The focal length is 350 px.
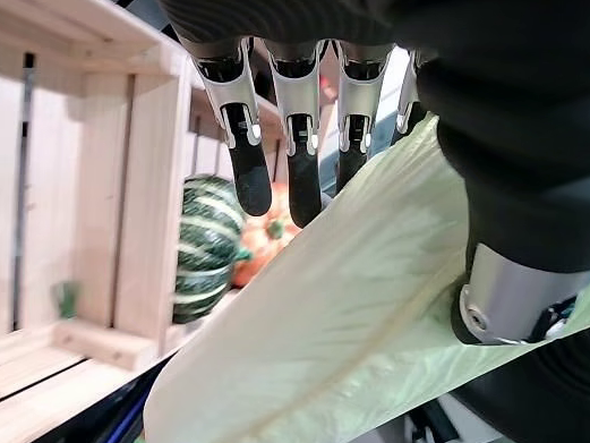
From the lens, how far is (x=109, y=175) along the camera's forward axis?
1.603ft

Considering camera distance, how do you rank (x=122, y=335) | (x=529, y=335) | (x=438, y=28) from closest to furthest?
1. (x=438, y=28)
2. (x=529, y=335)
3. (x=122, y=335)

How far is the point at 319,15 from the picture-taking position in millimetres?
73

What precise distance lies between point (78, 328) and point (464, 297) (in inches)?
18.45

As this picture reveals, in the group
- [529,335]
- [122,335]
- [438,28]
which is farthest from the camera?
[122,335]

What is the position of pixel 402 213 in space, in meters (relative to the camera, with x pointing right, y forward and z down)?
(0.033, 0.106, -0.002)

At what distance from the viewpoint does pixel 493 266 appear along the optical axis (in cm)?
8.0

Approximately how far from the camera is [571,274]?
0.068m

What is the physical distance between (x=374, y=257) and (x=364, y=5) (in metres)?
0.066

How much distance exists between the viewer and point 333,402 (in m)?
0.112

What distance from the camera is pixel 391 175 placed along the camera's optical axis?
11.6 cm

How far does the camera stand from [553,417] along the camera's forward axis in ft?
0.536

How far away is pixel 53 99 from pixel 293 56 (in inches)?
17.05

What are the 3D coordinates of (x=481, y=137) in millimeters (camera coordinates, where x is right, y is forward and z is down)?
(33, 59, -15)

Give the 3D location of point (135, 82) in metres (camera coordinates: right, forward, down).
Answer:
(-0.196, 0.464, -0.173)

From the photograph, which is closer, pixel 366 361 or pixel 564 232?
pixel 564 232

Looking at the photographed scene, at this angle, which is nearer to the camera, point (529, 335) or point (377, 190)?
point (529, 335)

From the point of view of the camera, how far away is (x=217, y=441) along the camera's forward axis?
12.4cm

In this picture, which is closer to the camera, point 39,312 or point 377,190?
point 377,190

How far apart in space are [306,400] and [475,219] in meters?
0.078

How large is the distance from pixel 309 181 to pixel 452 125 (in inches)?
4.29

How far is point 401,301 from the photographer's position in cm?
10.3

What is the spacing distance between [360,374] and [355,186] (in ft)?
0.202
